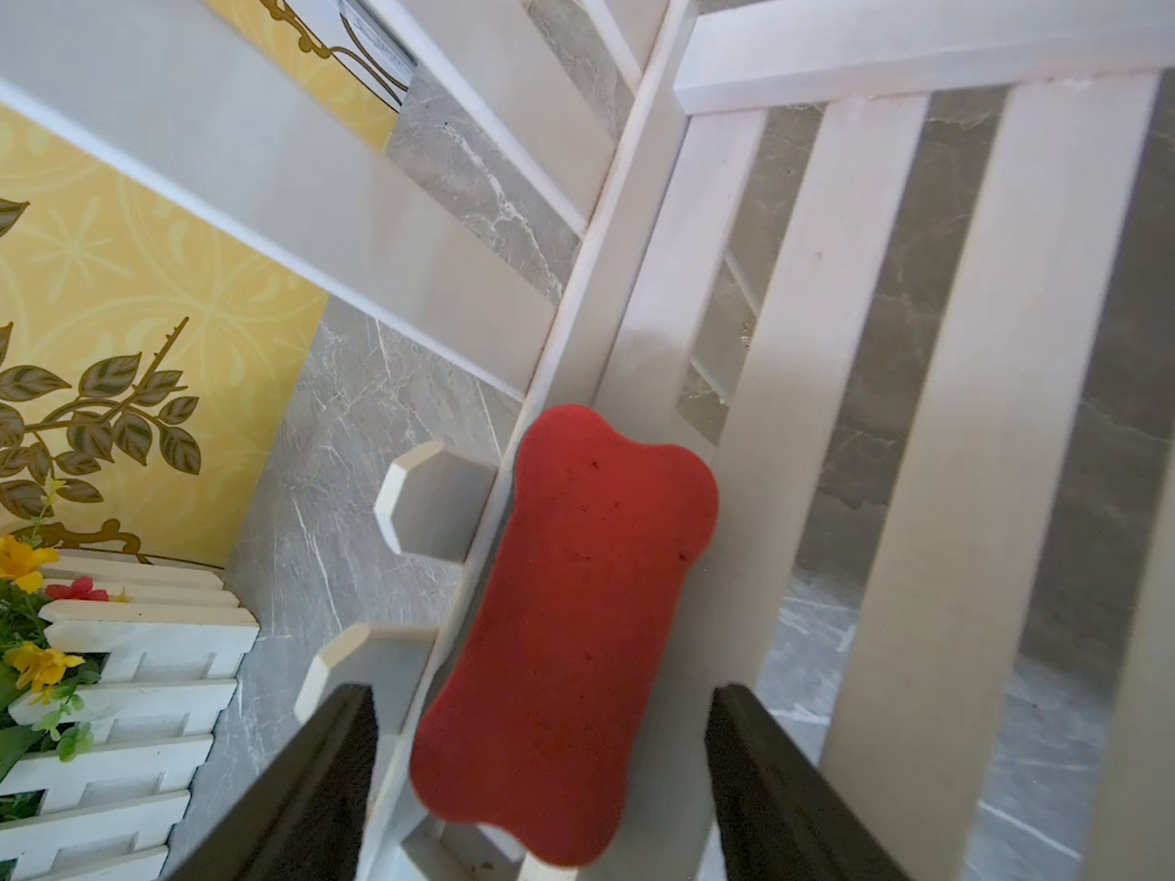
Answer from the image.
Can you estimate how wide the red eraser located at <533, 719> actually is? Maybe 3 centimeters.
